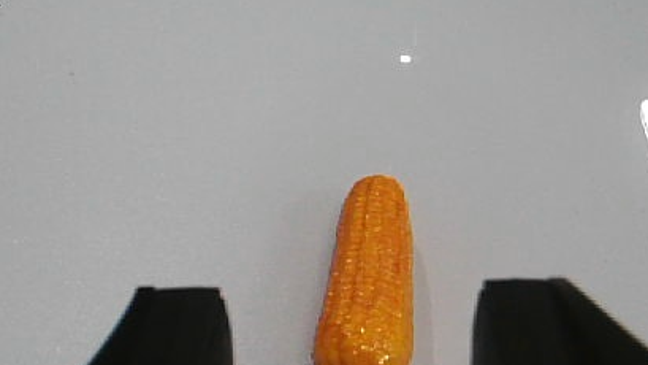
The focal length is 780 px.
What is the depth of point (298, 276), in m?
0.42
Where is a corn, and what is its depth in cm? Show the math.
Location: (366, 329)
Edge pixels: (330, 281), (413, 296)
Size in the image = sqrt((413 - 330)**2 + (296 - 281)**2) = 84 px
Actual size ~ 4.0 cm
Depth = focal length * actual size / size in the image = 780 * 4.0 / 84 = 37.1 cm
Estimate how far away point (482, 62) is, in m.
0.57
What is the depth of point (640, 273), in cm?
43.1
